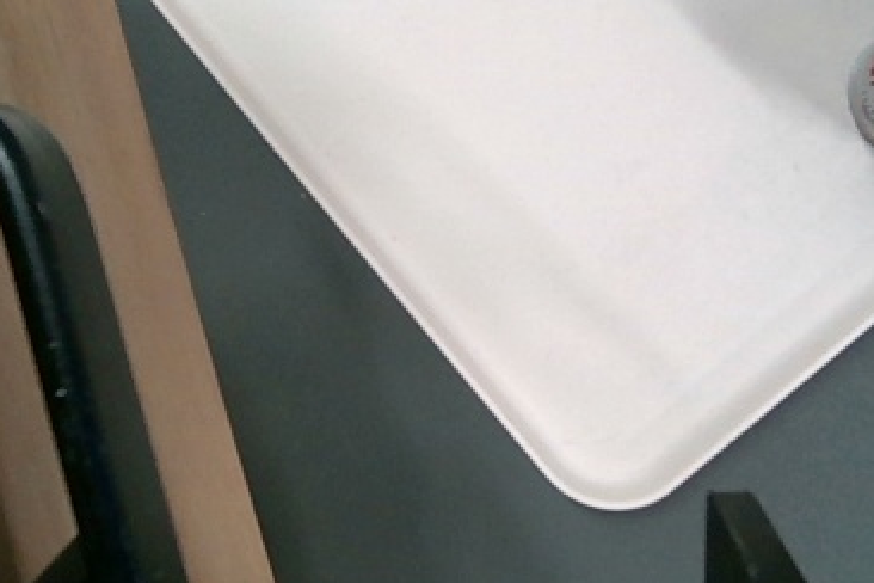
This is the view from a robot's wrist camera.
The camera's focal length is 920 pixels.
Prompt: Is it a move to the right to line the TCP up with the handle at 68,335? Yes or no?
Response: no

